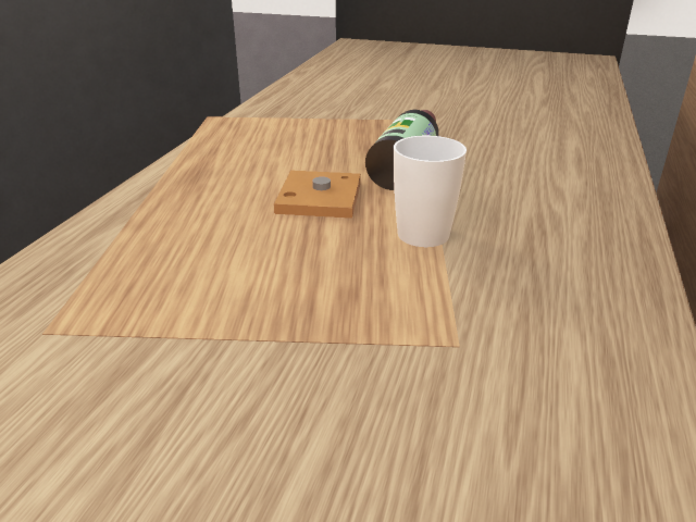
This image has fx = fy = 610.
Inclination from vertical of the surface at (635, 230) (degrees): 90
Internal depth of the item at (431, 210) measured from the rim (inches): 3.5
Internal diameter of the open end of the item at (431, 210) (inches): 2.4
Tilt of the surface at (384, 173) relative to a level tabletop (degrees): 90
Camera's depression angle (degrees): 31
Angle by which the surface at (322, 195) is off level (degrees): 1
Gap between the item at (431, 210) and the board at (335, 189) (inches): 2.0
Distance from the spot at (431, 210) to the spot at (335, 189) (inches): 5.7
